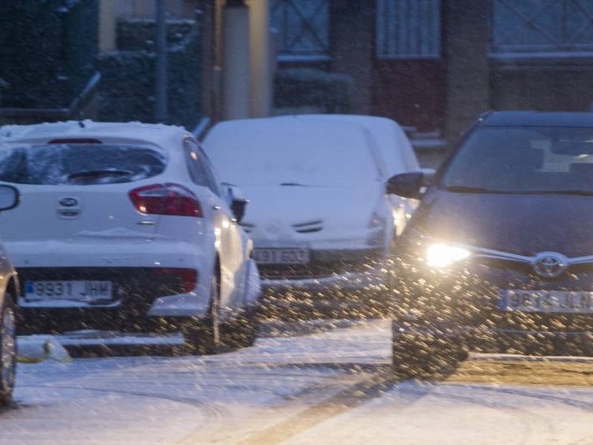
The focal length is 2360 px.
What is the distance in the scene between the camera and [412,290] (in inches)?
513

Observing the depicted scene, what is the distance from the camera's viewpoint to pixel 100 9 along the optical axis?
3615 cm

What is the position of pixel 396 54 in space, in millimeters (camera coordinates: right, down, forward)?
(2308, -3881, 54690)

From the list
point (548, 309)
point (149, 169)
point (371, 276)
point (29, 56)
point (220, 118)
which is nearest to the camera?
point (548, 309)

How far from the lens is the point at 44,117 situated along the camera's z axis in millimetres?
31223

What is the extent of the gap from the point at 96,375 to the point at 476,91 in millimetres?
39886

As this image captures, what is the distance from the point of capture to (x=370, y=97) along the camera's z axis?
52.8 meters

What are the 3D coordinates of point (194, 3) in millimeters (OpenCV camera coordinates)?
(-1927, -4141, 44706)

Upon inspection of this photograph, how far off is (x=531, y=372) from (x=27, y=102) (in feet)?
61.1

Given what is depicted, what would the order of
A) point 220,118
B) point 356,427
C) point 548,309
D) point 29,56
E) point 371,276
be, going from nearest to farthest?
point 356,427 < point 548,309 < point 371,276 < point 29,56 < point 220,118

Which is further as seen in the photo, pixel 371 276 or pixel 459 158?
pixel 371 276

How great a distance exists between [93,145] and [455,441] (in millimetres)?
5732

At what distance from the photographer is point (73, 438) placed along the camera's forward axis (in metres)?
9.86

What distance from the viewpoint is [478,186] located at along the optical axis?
1365 centimetres

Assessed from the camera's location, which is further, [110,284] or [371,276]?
[371,276]

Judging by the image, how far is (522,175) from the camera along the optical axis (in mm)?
13761

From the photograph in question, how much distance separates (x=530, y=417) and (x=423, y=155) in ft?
126

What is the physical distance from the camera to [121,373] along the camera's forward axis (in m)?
13.3

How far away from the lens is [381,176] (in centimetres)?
1958

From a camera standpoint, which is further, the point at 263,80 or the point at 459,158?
the point at 263,80

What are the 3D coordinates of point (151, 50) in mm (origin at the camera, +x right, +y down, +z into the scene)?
(-2242, -2675, 36590)

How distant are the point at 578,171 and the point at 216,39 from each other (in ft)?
108

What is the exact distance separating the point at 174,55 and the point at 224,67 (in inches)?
402
